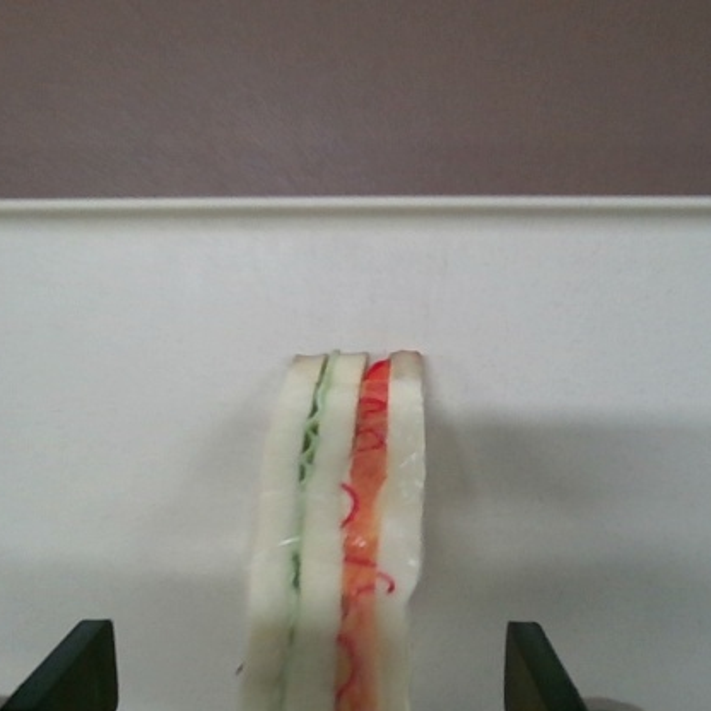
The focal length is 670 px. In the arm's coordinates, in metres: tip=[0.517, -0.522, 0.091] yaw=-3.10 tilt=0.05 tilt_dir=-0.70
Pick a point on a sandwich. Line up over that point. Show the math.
Sandwich: at (344, 547)
Going straight down, the gripper lands at: (320, 610)
Offset right in the picture ≈ 0.006 m
Offset up in the picture ≈ 0.013 m
Picture right, in the arm's axes = (cos(yaw), sin(yaw)) = (cos(-3.10), sin(-3.10)) = (-0.999, -0.042)
Picture up, in the arm's axes = (-sin(yaw), cos(yaw)) = (0.042, -0.999)
Move = offset right * picture right + offset up * picture up = 0.006 * (-0.999, -0.042) + 0.013 * (0.042, -0.999) = (-0.005, -0.013) m
Target = tip + move = (0.517, -0.522) + (-0.005, -0.013) = (0.512, -0.535) m
Length of the move = sqrt((-0.005)^2 + (-0.013)^2) = 0.014 m
Lined up before moving (within 0.02 m)? 0.014 < 0.02, so yes
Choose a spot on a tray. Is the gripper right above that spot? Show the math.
Tray: at (634, 429)
Going straight down, the gripper lands at: (320, 610)
Offset right in the picture ≈ 0.107 m
Offset up in the picture ≈ 0.037 m
Picture right, in the arm's axes = (cos(yaw), sin(yaw)) = (cos(-3.10), sin(-3.10)) = (-0.999, -0.042)
Picture up, in the arm's axes = (-sin(yaw), cos(yaw)) = (0.042, -0.999)
Move = offset right * picture right + offset up * picture up = 0.107 * (-0.999, -0.042) + 0.037 * (0.042, -0.999) = (-0.105, -0.041) m
Target = tip + move = (0.517, -0.522) + (-0.105, -0.041) = (0.412, -0.563) m
Length of the move = sqrt((-0.105)^2 + (-0.041)^2) = 0.113 m
Lined up (within 0.02 m)? 0.113 >= 0.02, so no
